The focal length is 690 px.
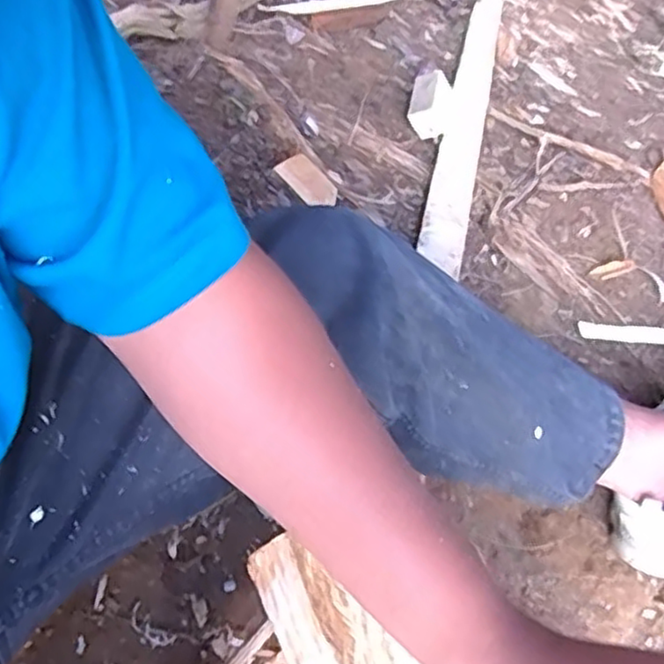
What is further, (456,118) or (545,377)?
(456,118)

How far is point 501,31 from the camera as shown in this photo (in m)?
1.14

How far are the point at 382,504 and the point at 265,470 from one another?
52mm

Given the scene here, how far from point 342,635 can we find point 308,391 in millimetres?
141

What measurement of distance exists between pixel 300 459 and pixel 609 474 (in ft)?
1.55

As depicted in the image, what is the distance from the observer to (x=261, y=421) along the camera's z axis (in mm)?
300

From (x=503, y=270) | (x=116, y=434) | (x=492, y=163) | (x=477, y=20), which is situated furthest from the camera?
(x=477, y=20)

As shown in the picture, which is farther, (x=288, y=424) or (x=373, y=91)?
(x=373, y=91)

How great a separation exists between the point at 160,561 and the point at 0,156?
456 millimetres

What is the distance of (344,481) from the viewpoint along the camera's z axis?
0.29 m

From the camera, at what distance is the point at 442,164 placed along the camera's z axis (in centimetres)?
90.7

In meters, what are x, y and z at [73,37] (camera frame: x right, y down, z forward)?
(-0.094, -0.106, 0.243)

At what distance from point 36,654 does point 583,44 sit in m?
1.18

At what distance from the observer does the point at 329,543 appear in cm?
29.5

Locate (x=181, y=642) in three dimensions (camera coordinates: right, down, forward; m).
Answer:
(-0.128, 0.263, 0.568)

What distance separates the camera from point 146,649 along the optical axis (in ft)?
1.82

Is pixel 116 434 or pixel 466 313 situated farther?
pixel 466 313

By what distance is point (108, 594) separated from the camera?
57.0cm

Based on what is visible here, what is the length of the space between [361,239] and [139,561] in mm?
341

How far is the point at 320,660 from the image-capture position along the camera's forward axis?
354 mm

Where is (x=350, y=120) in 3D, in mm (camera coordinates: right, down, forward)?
(22, -282, 929)

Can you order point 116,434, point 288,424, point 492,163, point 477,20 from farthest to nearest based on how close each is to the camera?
point 477,20 > point 492,163 > point 116,434 > point 288,424

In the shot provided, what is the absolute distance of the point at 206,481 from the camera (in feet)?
1.55
